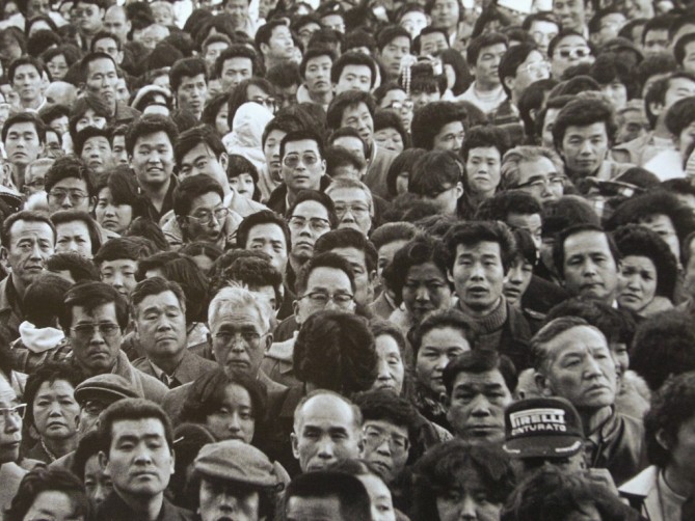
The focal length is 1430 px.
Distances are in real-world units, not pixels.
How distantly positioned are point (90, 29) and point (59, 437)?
704cm

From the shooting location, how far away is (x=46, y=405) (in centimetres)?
542

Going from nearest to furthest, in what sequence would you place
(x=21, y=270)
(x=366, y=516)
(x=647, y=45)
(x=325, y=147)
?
(x=366, y=516)
(x=21, y=270)
(x=325, y=147)
(x=647, y=45)

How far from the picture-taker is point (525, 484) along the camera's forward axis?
4.39 metres

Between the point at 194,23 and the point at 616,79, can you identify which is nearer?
the point at 616,79

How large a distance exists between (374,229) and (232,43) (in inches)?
159

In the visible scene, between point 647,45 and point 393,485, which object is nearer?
point 393,485

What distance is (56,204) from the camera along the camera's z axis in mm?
7617

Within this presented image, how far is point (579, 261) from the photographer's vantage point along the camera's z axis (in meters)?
6.22

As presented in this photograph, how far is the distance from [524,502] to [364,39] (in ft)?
21.5

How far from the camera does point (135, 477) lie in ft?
15.7

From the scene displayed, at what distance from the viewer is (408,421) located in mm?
5109

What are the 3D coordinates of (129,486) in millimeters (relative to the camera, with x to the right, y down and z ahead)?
(-731, 757, 4781)

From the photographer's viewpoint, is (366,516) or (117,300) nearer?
(366,516)

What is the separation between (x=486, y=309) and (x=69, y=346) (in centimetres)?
174

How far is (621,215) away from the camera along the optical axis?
22.4 feet

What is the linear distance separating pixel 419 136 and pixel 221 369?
11.0 ft

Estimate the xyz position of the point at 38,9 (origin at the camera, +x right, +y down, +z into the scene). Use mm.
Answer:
(-2625, -2134, 12140)

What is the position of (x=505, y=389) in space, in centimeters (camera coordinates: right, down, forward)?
(58, 48, 527)

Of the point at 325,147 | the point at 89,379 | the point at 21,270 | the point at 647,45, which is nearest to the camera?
the point at 89,379

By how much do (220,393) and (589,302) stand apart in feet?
4.99

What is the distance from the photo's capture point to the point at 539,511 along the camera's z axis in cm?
426

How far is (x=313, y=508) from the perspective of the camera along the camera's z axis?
4.48m
